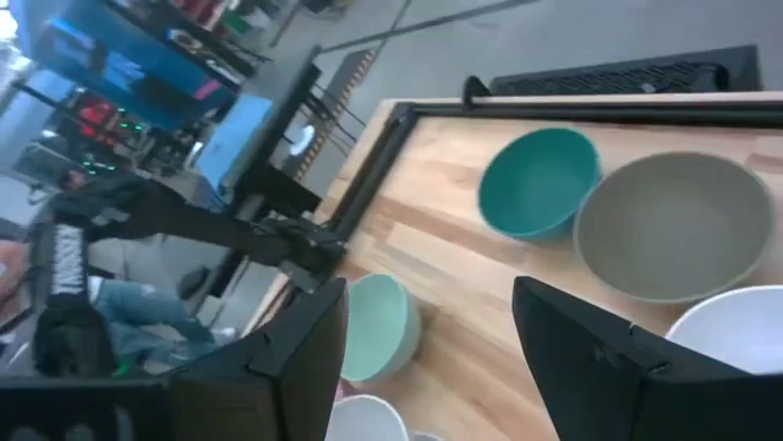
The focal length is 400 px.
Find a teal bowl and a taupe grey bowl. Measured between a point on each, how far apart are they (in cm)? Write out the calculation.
Teal bowl: at (542, 175), depth ≈ 52.2 cm
Taupe grey bowl: at (673, 232), depth ≈ 38.3 cm
Difference in the image plane ≈ 10.4 cm
Depth difference = 52.2 − 38.3 = 13.9 cm
Total distance = √(difference in the image plane² + depth difference²) = √(10.4² + 13.9²) = 17.4 cm
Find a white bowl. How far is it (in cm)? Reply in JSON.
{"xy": [729, 328], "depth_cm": 30.4}
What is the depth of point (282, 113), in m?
1.06
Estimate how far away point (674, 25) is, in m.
1.53
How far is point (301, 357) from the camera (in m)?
0.07
